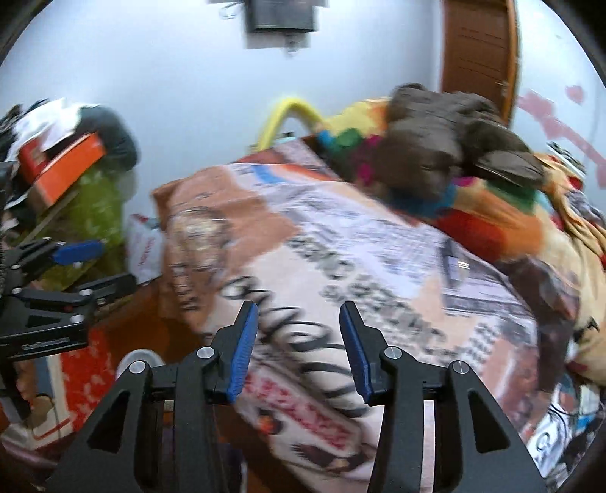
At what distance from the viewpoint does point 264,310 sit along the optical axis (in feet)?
1.043

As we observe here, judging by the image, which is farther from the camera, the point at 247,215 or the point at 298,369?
the point at 247,215

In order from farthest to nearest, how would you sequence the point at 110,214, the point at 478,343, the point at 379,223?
1. the point at 110,214
2. the point at 379,223
3. the point at 478,343

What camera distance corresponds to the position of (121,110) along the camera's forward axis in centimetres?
69.3

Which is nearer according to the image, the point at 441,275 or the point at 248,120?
the point at 441,275

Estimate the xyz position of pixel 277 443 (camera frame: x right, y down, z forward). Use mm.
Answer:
(-26, 271, 246)

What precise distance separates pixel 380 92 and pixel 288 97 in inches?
35.98

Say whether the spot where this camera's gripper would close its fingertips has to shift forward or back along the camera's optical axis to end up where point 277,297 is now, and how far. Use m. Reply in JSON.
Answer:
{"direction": "forward", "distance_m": 0.195}

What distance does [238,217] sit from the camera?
0.452 m

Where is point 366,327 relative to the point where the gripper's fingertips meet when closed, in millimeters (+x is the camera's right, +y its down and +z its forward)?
(29, -4, -36)

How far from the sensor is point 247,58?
0.890 meters

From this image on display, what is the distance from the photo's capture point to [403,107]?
0.480 m

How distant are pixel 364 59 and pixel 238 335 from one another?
1.922 m

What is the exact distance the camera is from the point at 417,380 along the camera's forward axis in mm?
60

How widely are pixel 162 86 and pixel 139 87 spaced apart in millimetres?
117

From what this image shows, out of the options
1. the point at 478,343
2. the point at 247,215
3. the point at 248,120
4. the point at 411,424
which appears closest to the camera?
the point at 411,424

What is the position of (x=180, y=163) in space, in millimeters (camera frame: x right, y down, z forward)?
(-604, -457, 1058)

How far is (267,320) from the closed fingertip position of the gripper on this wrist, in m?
0.195

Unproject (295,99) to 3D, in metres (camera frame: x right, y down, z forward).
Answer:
(-0.001, -0.890, 1.170)

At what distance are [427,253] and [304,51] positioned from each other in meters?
1.364

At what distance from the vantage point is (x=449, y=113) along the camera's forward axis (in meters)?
0.374

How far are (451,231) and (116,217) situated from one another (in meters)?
1.026

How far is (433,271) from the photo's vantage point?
328 millimetres

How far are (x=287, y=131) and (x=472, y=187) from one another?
120.2 centimetres

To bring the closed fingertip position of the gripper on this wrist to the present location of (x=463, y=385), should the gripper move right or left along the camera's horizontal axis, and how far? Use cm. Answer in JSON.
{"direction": "right", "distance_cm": 5.5}

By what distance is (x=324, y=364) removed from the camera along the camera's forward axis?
25.3 cm

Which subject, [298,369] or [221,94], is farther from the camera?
[221,94]
